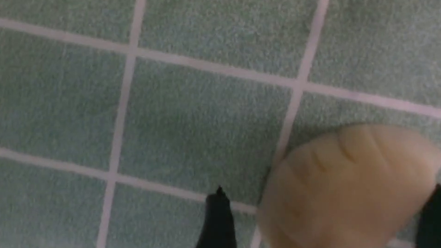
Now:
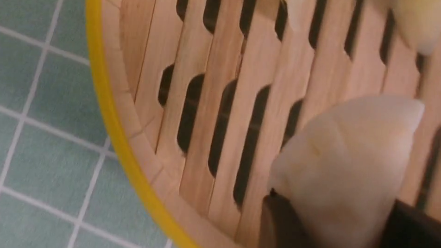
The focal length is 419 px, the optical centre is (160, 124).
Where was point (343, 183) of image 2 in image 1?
moved
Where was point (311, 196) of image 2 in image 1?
moved
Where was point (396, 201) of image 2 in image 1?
on the gripper
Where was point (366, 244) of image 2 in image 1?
on the gripper
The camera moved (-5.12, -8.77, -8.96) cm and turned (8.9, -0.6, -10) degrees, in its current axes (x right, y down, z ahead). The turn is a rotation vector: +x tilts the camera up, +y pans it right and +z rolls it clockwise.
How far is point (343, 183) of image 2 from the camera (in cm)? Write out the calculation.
Same point in image 1: it moved, so can't triangulate
Estimated depth ≈ 10.0 cm
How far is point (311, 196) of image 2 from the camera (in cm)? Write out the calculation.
Same point in image 1: it moved, so can't triangulate
Estimated depth ≈ 10.3 cm
